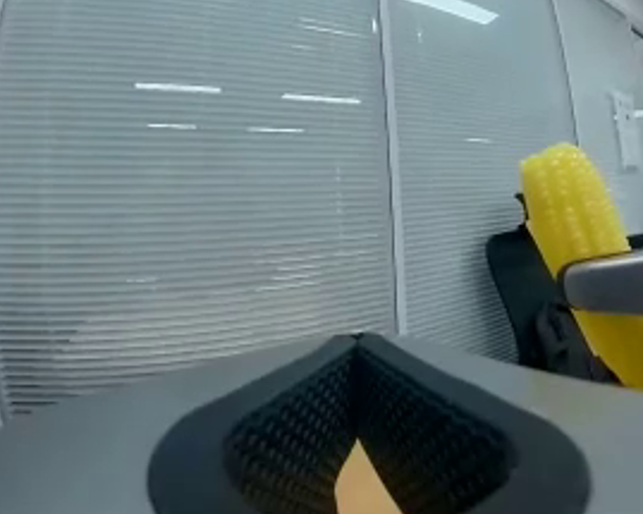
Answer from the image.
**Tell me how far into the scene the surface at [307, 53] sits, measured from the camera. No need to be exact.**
0.88 m

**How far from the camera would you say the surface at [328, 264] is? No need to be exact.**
0.98 m

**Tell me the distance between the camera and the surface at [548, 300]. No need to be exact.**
1.10 m

